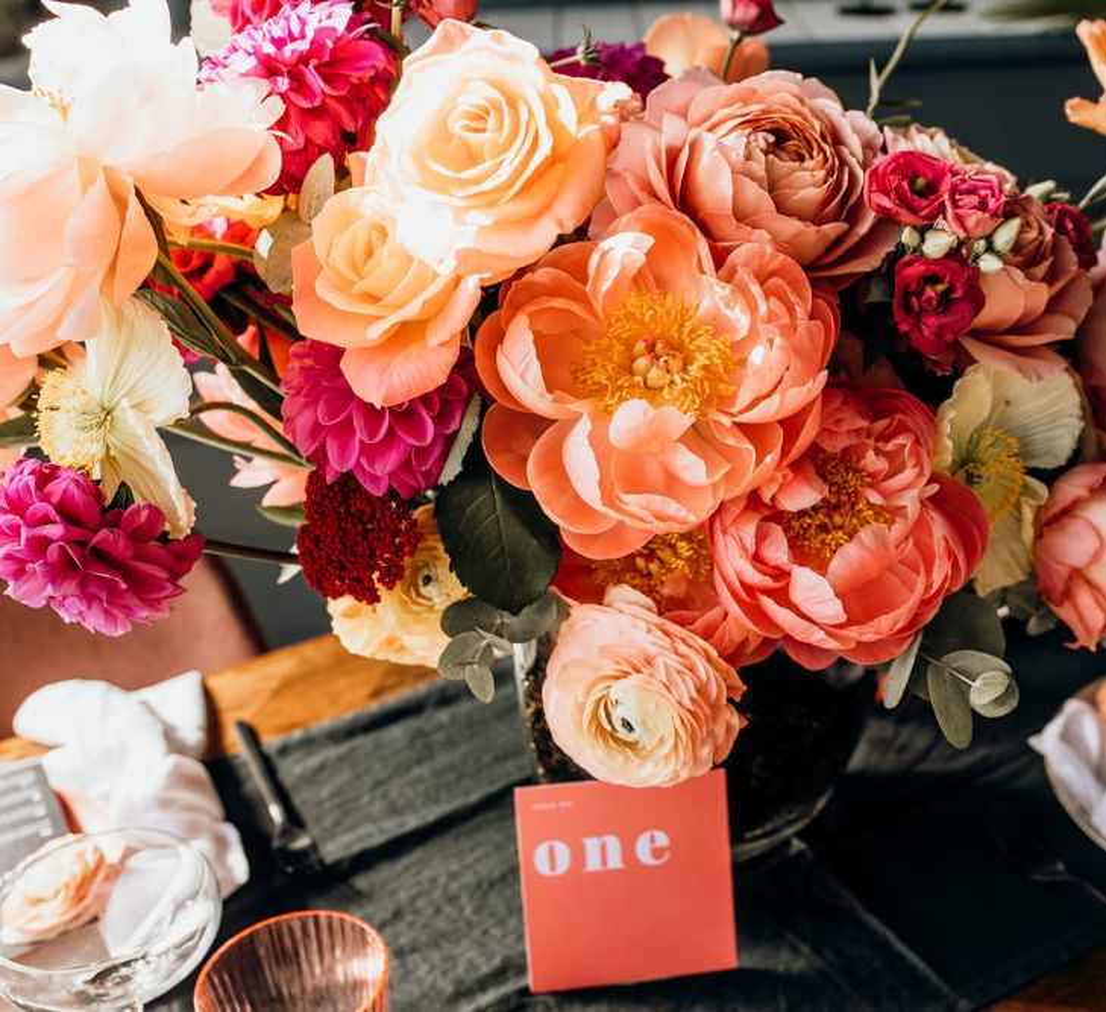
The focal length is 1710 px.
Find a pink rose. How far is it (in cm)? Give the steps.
Pixel: (756, 169)
Endpoints: (622, 135), (892, 226)
Apparent span = sqrt((892 - 622)^2 + (226 - 135)^2) = 285 px
True span ≈ 11.0 cm
Depth = focal length * true span / apparent span = 1710 * 11.0 / 285 = 66.0 cm
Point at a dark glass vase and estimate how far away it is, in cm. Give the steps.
Pixel: (763, 748)
Endpoints: (527, 724), (851, 751)
Apparent span = sqrt((851 - 527)^2 + (751 - 724)^2) = 325 px
True span ≈ 15.9 cm
Depth = focal length * true span / apparent span = 1710 * 15.9 / 325 = 83.7 cm
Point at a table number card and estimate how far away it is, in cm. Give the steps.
Pixel: (625, 882)
Endpoints: (522, 894), (730, 870)
Apparent span = sqrt((730 - 522)^2 + (894 - 870)^2) = 209 px
True span ≈ 10.1 cm
Depth = focal length * true span / apparent span = 1710 * 10.1 / 209 = 82.6 cm
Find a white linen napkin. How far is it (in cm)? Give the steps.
Pixel: (134, 763)
Endpoints: (37, 691), (246, 864)
Apparent span = sqrt((246 - 37)^2 + (864 - 691)^2) = 271 px
True span ≈ 15.3 cm
Depth = focal length * true span / apparent span = 1710 * 15.3 / 271 = 96.5 cm
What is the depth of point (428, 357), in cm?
64.2
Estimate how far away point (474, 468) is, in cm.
70.4
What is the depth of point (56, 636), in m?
1.240
